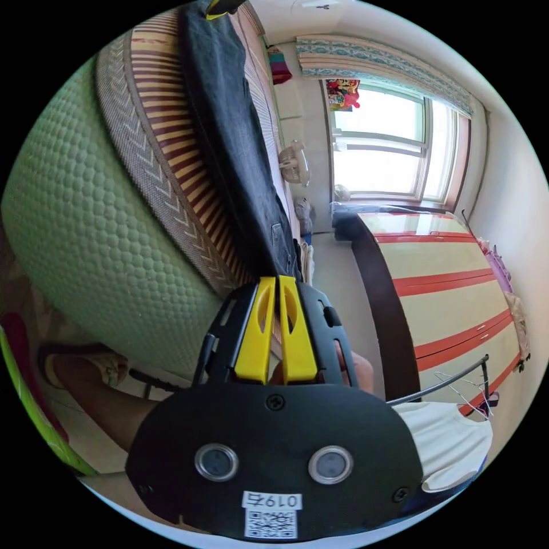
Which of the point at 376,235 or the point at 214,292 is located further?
the point at 376,235

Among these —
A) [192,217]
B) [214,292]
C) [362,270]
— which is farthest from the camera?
[362,270]

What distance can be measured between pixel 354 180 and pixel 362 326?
2.427m

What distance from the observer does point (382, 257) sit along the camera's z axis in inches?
56.91

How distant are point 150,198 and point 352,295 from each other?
2284 mm

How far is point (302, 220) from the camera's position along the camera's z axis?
226.6 centimetres

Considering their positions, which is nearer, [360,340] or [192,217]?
[192,217]

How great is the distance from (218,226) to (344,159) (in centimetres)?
287.1

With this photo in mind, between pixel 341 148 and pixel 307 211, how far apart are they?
1.135m

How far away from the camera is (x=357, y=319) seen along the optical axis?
6.023 ft

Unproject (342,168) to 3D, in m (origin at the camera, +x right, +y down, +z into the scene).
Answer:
(1.095, -1.800, 2.178)

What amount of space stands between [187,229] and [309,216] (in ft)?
8.371

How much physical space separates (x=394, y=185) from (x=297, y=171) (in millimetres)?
2613

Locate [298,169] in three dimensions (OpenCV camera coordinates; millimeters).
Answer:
(172, -850, 1093)

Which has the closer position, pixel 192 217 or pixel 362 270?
pixel 192 217

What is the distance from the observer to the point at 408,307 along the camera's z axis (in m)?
1.090

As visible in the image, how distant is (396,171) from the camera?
82.40 inches

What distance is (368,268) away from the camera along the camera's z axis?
1.877 m

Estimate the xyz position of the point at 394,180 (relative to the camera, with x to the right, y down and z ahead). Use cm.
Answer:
(224.9, -184.5, 224.6)

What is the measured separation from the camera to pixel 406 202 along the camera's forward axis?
7.815ft

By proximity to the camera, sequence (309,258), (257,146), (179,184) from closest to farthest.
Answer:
(179,184), (257,146), (309,258)

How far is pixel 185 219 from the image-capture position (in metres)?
0.135

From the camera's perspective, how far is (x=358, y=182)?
2.376 metres
